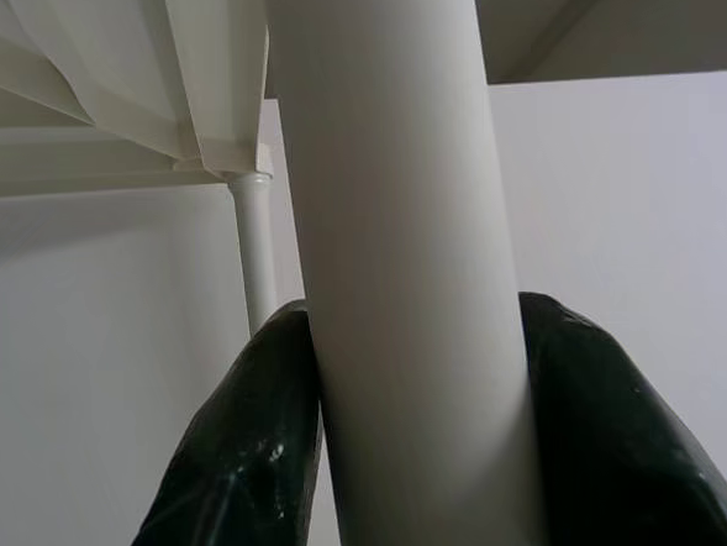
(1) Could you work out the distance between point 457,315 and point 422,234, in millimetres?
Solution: It comes to 12 millimetres.
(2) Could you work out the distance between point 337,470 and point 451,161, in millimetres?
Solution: It comes to 49 millimetres.
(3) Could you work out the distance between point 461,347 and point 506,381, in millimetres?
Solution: It comes to 9 millimetres.
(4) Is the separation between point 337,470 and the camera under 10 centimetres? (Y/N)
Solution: Y
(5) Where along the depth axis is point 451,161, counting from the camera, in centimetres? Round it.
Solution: Point 451,161 sits about 7 centimetres away.
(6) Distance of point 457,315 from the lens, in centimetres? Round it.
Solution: Approximately 7 centimetres.
